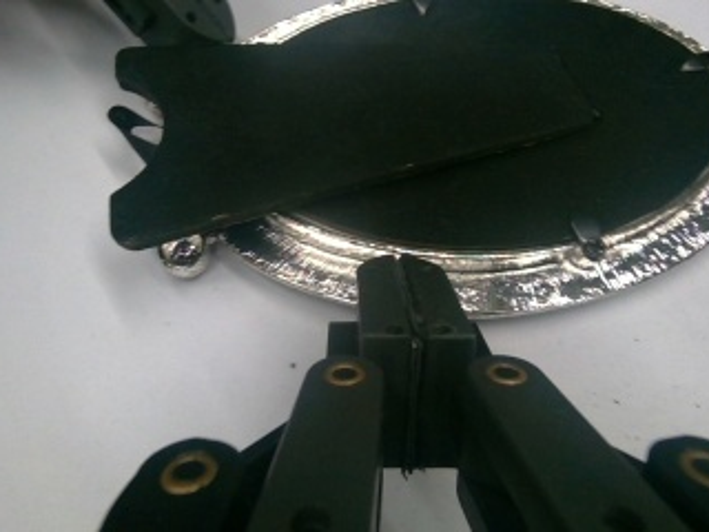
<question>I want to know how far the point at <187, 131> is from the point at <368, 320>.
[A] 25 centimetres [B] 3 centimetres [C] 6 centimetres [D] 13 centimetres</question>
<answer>[C]</answer>
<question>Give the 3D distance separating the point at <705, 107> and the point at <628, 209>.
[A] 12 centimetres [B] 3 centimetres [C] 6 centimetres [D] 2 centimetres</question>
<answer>[C]</answer>
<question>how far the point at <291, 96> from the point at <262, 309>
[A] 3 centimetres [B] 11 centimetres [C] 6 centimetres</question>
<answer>[C]</answer>
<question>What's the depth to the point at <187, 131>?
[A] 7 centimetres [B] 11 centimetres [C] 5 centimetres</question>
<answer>[B]</answer>
